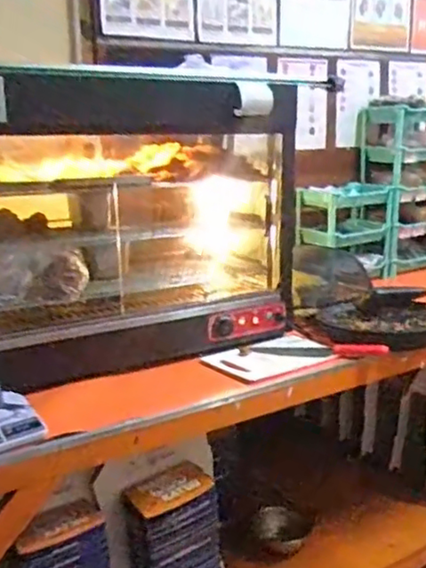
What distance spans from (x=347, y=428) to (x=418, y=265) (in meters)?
0.648

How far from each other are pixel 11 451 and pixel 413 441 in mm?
1407

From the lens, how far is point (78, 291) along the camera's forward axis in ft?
4.744

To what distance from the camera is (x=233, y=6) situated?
1.971 metres

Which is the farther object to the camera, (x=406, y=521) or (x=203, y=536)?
(x=406, y=521)

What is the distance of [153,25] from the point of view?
187.1cm

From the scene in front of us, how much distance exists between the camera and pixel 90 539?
128.8cm

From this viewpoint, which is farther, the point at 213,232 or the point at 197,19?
the point at 197,19

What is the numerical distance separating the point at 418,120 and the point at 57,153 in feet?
4.366

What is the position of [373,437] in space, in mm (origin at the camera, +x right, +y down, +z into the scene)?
(559, 536, 2134)

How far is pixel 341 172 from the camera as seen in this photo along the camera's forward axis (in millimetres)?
2302

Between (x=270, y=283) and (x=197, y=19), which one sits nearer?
(x=270, y=283)

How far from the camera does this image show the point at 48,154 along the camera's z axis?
168.0cm

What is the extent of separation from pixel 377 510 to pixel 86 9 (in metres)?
1.655

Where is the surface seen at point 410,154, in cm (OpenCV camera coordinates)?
(70.1, -45.5, 224.9)

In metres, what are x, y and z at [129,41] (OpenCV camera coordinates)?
(-0.233, -0.681, 1.860)

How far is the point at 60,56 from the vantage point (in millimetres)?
1804

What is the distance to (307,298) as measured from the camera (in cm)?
196.4

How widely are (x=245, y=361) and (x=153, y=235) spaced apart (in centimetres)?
37.8

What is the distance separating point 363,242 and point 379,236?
60 millimetres

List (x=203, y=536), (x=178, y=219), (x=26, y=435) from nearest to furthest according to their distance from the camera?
(x=26, y=435) → (x=203, y=536) → (x=178, y=219)

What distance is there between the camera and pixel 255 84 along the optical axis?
1442 mm

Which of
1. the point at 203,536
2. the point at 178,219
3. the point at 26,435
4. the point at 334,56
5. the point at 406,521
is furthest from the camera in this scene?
the point at 334,56
